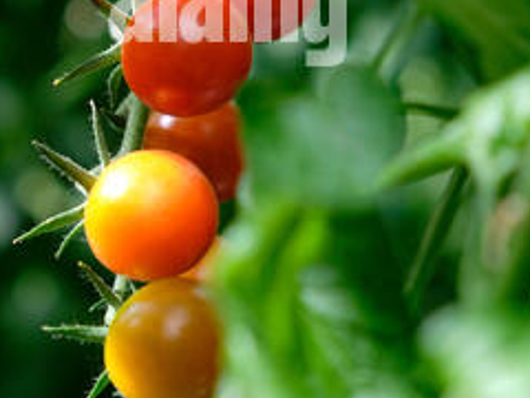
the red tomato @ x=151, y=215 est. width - 2.7 cm.
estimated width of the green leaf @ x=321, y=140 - 2.7 cm.
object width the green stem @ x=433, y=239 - 0.4 cm.
